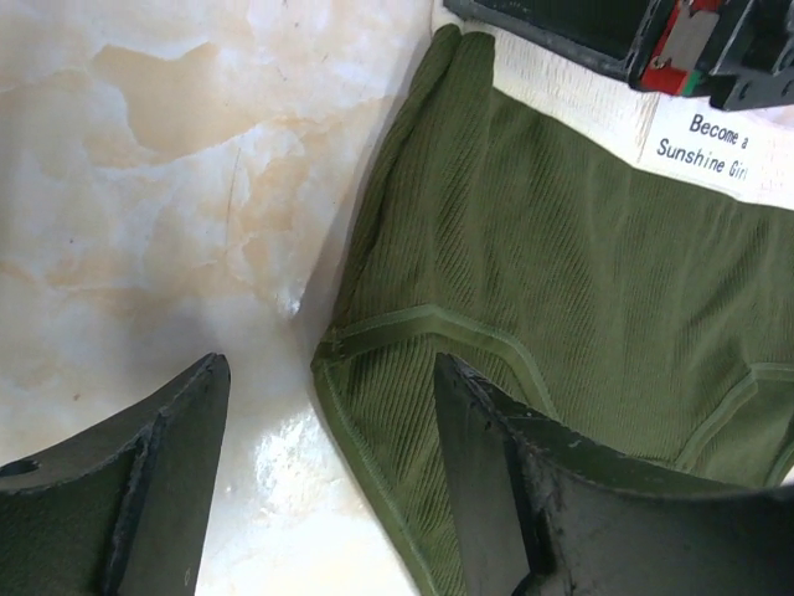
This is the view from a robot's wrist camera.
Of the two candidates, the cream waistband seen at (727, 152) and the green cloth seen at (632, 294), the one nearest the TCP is the green cloth.
